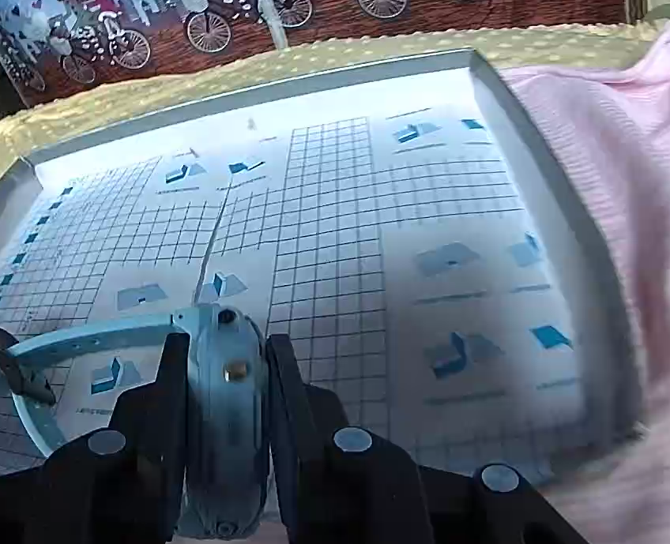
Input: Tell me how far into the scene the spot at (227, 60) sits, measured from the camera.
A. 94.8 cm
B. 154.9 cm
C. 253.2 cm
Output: A. 94.8 cm
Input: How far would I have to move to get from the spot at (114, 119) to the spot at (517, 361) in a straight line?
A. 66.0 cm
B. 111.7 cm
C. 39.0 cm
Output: C. 39.0 cm
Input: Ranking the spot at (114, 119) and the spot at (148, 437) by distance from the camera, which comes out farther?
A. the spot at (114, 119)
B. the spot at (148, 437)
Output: A. the spot at (114, 119)
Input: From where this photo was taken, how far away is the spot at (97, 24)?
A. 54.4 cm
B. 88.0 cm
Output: B. 88.0 cm
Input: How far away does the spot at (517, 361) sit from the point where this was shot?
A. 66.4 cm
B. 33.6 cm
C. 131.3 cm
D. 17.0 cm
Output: D. 17.0 cm
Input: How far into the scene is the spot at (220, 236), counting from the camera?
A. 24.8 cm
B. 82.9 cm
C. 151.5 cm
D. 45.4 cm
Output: A. 24.8 cm
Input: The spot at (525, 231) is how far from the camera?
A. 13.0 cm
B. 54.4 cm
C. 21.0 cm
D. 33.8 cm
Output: C. 21.0 cm
